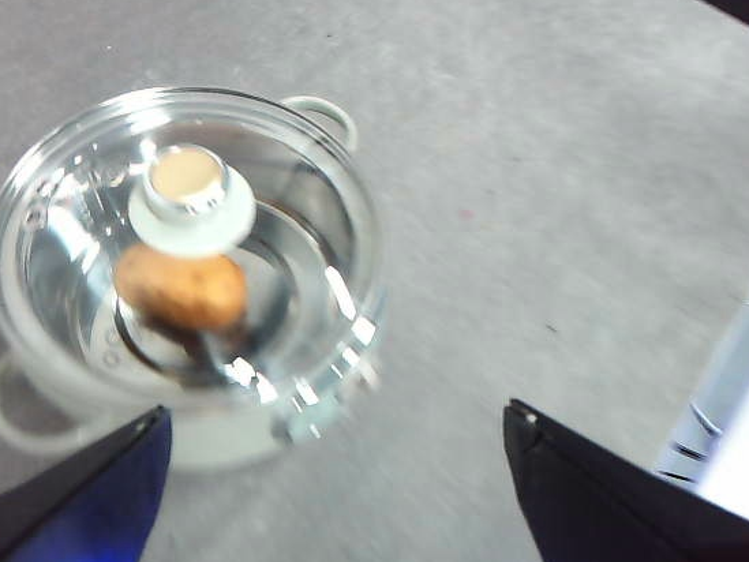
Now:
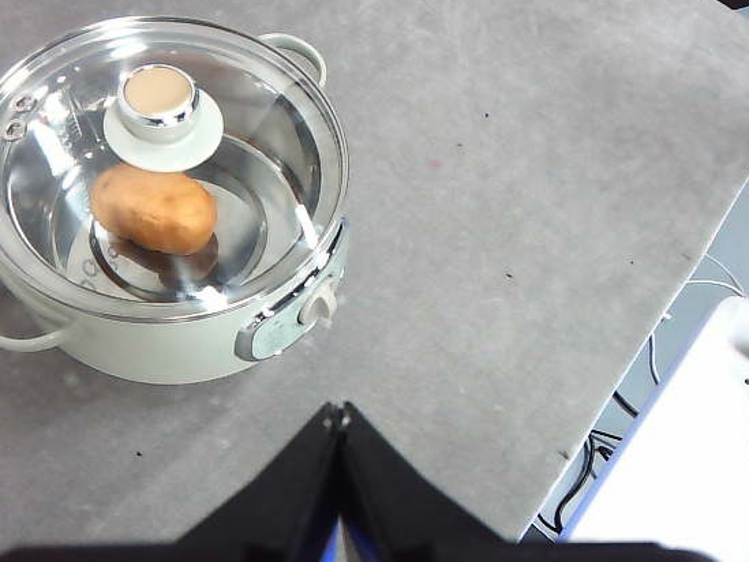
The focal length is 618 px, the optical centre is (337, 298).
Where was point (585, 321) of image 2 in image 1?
[637, 375]
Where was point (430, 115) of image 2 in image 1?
[458, 162]
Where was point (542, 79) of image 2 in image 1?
[571, 118]
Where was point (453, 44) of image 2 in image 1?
[477, 87]
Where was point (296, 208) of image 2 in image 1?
[330, 274]
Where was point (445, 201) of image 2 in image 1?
[479, 252]
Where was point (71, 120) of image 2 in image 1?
[91, 196]
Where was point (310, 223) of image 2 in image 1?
[346, 292]
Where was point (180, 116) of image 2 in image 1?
[212, 202]
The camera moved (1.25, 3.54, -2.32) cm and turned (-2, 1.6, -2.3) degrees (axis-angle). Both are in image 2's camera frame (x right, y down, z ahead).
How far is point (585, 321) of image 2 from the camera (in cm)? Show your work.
Same point in image 1: (637, 375)
Lens distortion: small
With the camera's turn undone = (637, 375) rotated by (2, -1.6, 2.3) degrees = (612, 364)
Parallax in y = 364 - 321 = 43 px
Pixels from centre = 364 - 298 = 66 px
Depth = (focal length * move down - pixels from centre * move ahead) / parallax = (618 * 3.54 - 66 * (-2.32)) / 43 = (2187.72 - (-153.12)) / 43 = 2340.84 / 43 = 54.4 cm
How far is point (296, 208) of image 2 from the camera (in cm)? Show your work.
Same point in image 1: (330, 274)
Lens distortion: small
With the camera's turn undone = (330, 274) rotated by (2, -1.6, 2.3) degrees = (314, 252)
Parallax in y = 252 - 208 = 44 px
Pixels from centre = 252 - 298 = -46 px
Depth = (focal length * move down - pixels from centre * move ahead) / parallax = (618 * 3.54 - (-46) * (-2.32)) / 44 = (2187.72 - 106.72) / 44 = 2081 / 44 = 47.3 cm
